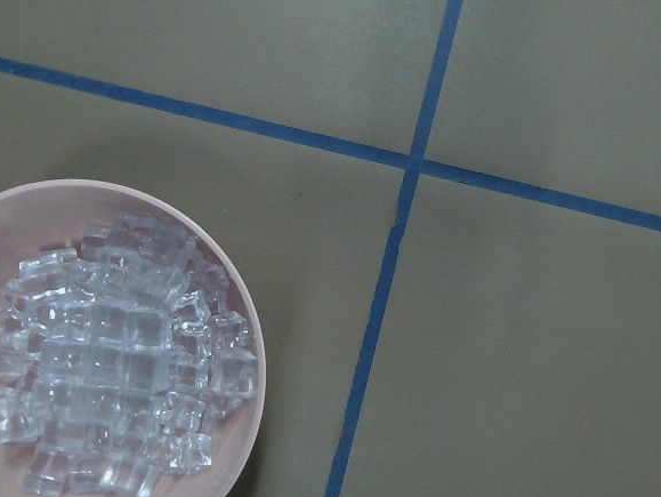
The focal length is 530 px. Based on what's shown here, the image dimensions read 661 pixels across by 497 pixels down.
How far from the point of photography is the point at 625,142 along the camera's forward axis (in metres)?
0.362

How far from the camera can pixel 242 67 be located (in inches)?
14.64

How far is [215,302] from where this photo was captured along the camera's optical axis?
1.039ft

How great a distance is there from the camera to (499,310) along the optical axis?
1.188 feet

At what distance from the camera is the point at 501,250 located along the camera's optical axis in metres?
0.363

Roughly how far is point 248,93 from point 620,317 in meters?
0.301

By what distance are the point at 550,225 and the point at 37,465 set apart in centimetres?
36.1

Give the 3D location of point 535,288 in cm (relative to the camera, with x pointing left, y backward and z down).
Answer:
(-14.2, -36.2, 2.8)

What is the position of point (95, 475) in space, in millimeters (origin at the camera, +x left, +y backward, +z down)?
(142, -320, 137)

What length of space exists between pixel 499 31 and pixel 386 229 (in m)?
0.158

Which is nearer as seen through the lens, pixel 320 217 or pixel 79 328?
pixel 79 328

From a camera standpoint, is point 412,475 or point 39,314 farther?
point 412,475

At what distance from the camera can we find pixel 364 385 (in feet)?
1.194

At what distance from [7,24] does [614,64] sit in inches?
16.83

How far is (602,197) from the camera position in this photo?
36.1 cm

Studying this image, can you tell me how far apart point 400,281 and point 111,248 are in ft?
0.610

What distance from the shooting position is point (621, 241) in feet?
1.182

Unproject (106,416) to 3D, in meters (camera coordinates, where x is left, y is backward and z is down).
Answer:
(0.133, -0.316, 0.100)

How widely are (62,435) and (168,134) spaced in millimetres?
205

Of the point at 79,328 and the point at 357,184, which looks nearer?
the point at 79,328

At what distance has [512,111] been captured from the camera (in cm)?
36.5
